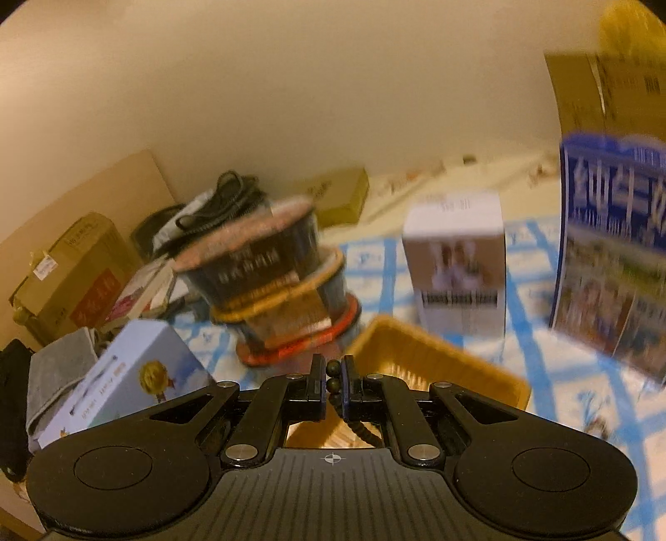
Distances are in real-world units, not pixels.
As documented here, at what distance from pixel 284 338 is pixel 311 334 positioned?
40mm

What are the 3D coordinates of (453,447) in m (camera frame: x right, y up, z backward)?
(0.030, -0.039, -0.065)

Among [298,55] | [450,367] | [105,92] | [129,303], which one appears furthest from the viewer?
[105,92]

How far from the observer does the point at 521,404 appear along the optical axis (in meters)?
0.28

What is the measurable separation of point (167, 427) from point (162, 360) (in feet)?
1.21

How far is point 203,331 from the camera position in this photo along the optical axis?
70.5 centimetres

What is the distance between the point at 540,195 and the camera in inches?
27.82

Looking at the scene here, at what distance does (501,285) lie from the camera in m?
0.37

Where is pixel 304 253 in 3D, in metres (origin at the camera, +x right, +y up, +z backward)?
(-0.035, 0.043, -0.394)

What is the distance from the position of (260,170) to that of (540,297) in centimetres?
111.2

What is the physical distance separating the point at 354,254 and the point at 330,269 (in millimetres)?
337

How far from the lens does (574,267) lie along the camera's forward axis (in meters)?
0.31

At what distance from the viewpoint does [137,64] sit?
0.91 metres

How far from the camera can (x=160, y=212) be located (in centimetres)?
117.4

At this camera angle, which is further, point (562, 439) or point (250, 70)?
point (250, 70)

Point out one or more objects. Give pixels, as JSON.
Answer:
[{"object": "dark bead necklace", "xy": [333, 377]}]

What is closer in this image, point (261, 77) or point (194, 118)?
point (261, 77)

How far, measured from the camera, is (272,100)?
3.320ft
